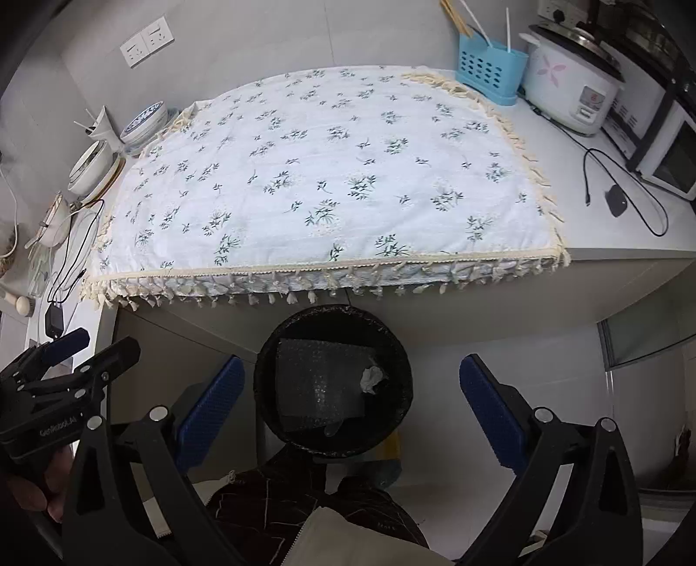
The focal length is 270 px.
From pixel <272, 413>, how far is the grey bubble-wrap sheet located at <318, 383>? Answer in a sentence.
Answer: From pixel <272, 413> to the grey bubble-wrap sheet located at <318, 383> it is 11.9 cm.
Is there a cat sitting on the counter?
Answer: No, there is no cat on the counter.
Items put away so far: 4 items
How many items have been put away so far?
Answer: 4 items
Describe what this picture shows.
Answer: A gripper's jaws frame a kitchen counter partly covered by a fringed, leaf-patterned cloth, with an open black bin below, bowls to the left and a white cooker to the right.
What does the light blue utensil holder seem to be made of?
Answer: It seems to be made of plastic.
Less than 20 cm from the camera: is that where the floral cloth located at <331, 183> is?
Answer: No
